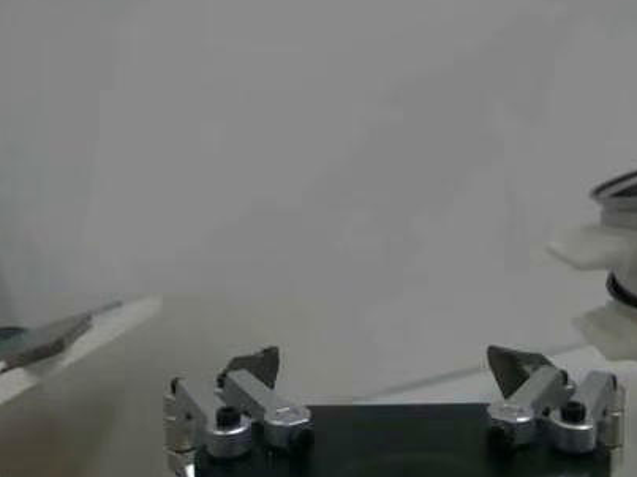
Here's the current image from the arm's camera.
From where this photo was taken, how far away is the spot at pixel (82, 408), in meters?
approximately 0.777 meters

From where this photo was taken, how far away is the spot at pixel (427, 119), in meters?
approximately 0.652 meters

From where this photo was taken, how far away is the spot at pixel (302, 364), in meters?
approximately 0.716 meters

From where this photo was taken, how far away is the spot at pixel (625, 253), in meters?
approximately 0.297 meters

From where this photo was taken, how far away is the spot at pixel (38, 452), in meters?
approximately 0.794 meters

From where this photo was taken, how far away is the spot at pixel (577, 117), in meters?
approximately 0.619 meters

